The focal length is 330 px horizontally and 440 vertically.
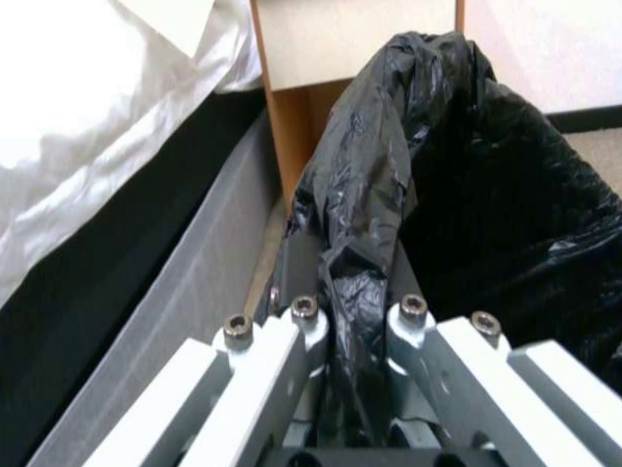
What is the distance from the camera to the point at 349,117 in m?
0.13

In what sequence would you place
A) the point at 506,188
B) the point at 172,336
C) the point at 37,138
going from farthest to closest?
the point at 172,336 > the point at 37,138 > the point at 506,188

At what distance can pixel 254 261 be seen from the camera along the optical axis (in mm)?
762

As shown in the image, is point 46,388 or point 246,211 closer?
point 46,388

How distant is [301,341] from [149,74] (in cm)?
40.6

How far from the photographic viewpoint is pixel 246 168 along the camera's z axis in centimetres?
75.8

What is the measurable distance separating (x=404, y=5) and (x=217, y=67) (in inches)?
13.41

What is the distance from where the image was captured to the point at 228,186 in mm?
682

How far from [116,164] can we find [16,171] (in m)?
0.11

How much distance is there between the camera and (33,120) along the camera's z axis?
0.28 m

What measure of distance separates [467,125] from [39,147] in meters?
0.34

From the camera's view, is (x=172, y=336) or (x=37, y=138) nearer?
(x=37, y=138)

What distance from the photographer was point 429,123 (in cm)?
14.5

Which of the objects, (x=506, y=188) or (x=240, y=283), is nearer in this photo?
(x=506, y=188)

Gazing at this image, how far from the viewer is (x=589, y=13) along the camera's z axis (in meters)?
0.81

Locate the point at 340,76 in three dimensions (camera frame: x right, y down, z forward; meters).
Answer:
(0.060, -0.239, 0.672)

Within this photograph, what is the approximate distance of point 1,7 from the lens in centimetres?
26.0

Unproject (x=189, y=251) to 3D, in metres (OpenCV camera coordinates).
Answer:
(-0.200, 0.022, 0.543)

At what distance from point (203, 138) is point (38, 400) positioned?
409 millimetres

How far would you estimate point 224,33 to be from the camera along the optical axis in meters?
0.52

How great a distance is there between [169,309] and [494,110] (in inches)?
17.29

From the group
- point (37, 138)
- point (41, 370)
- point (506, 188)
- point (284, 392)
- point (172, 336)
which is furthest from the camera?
point (172, 336)

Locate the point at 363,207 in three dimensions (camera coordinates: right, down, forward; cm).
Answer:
(1.7, -0.6, 10.7)
